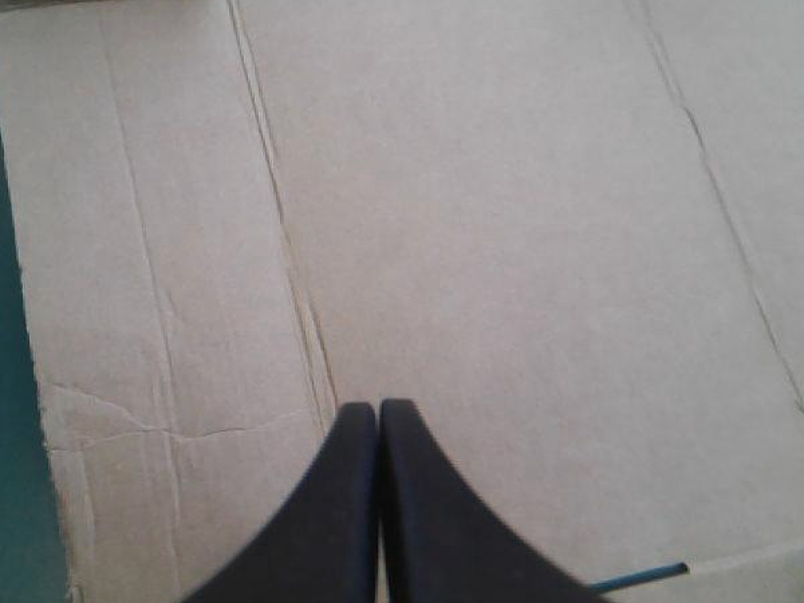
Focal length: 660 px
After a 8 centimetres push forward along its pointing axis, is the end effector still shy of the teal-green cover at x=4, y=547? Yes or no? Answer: Yes
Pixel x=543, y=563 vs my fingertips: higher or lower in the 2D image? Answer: Lower
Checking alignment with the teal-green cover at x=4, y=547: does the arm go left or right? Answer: Left
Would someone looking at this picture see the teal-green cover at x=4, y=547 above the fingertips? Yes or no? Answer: No
